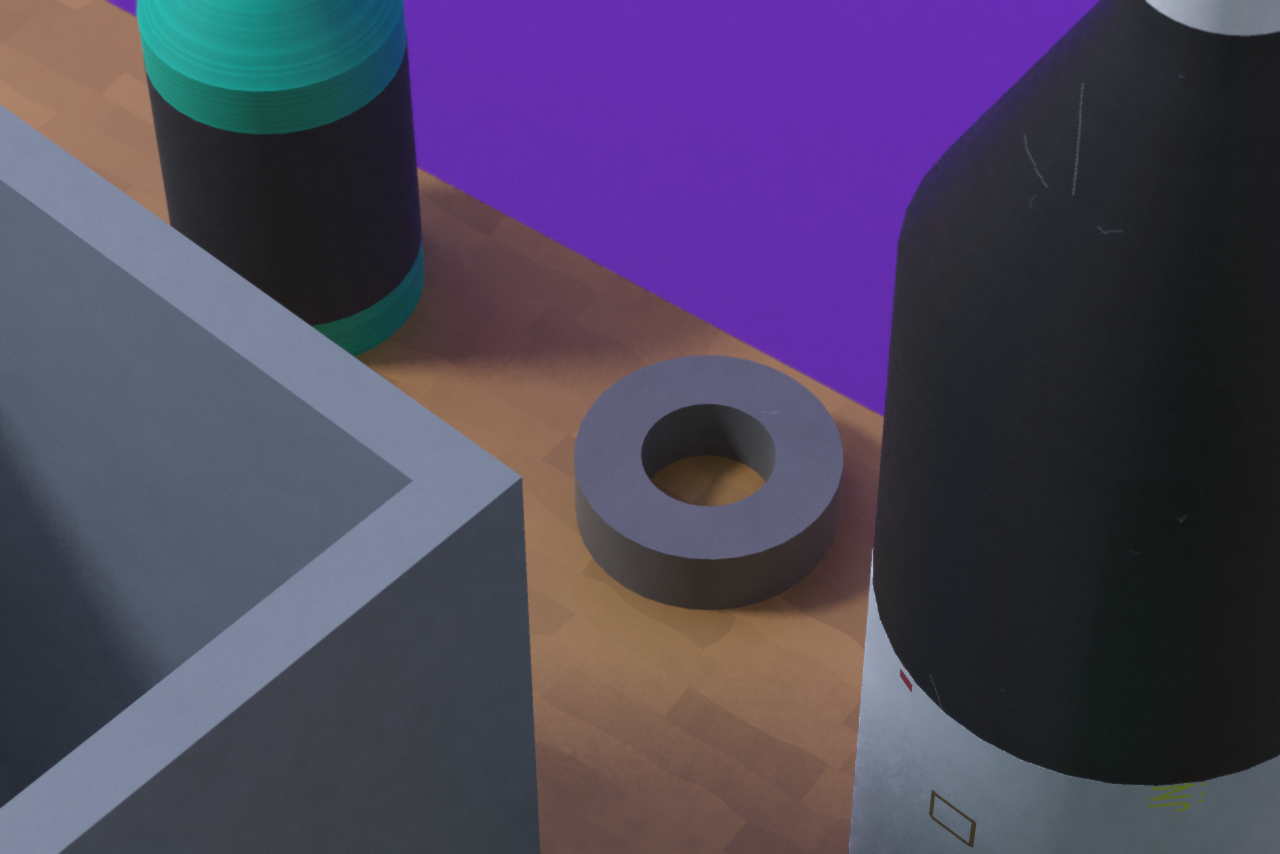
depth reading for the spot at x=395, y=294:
80.7 centimeters
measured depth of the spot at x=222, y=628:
58.5 centimeters
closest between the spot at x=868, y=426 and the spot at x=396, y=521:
the spot at x=396, y=521
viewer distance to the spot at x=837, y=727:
73.4 centimeters
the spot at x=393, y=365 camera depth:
80.8 centimeters
